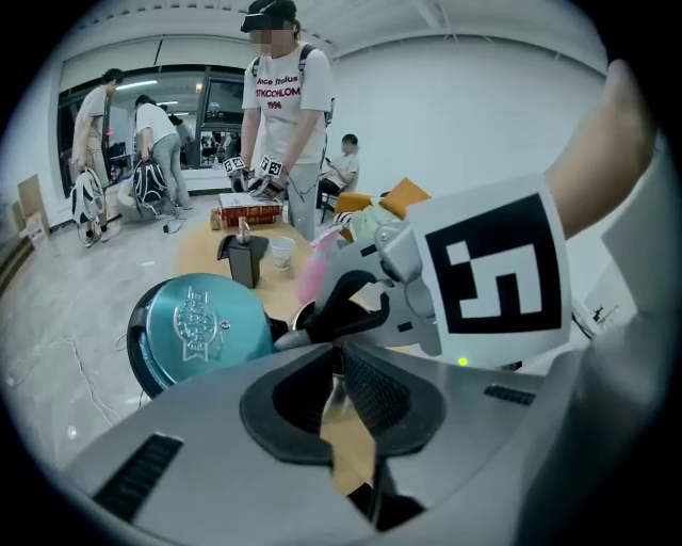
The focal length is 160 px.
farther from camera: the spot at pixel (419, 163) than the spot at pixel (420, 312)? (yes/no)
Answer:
yes
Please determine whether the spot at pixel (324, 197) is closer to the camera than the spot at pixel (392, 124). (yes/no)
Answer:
no
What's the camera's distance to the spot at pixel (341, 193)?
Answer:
1.47 m
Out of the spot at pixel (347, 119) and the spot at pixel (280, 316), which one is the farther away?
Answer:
the spot at pixel (347, 119)
